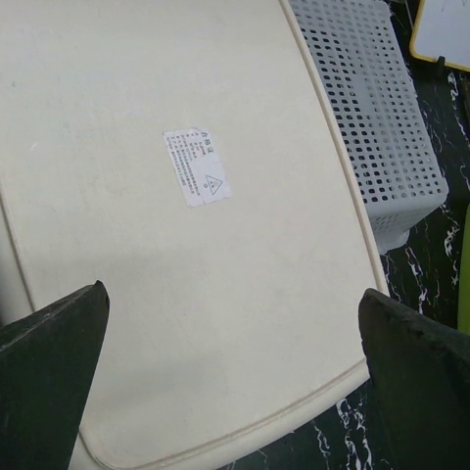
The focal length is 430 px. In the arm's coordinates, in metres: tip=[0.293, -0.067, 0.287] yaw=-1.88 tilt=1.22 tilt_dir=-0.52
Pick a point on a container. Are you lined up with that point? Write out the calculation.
Container: pixel (153, 275)
Spot straight below the gripper: (156, 315)
Offset right in the picture ≈ -0.003 m
Offset up in the picture ≈ 0.021 m
Picture right, in the arm's axes = (cos(yaw), sin(yaw)) = (cos(-1.88), sin(-1.88)) = (-0.304, -0.953)
Picture up, in the arm's axes = (-sin(yaw), cos(yaw)) = (0.953, -0.304)
Move = offset right * picture right + offset up * picture up = -0.003 * (-0.304, -0.953) + 0.021 * (0.953, -0.304) = (0.021, -0.004) m
Target = tip + move = (0.293, -0.067) + (0.021, -0.004) = (0.314, -0.071) m
Length of the move = sqrt(0.021^2 + (-0.004)^2) = 0.021 m
Lined up (within 0.02 m)? 0.021 >= 0.02, so no
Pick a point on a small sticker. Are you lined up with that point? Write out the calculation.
Small sticker: pixel (197, 166)
Spot straight below the gripper: (156, 315)
Offset right in the picture ≈ 0.020 m
Offset up in the picture ≈ 0.089 m
Picture right, in the arm's axes = (cos(yaw), sin(yaw)) = (cos(-1.88), sin(-1.88)) = (-0.304, -0.953)
Picture up, in the arm's axes = (-sin(yaw), cos(yaw)) = (0.953, -0.304)
Move = offset right * picture right + offset up * picture up = 0.020 * (-0.304, -0.953) + 0.089 * (0.953, -0.304) = (0.079, -0.046) m
Target = tip + move = (0.293, -0.067) + (0.079, -0.046) = (0.372, -0.113) m
Length of the move = sqrt(0.079^2 + (-0.046)^2) = 0.091 m
Lined up (within 0.02 m)? 0.091 >= 0.02, so no
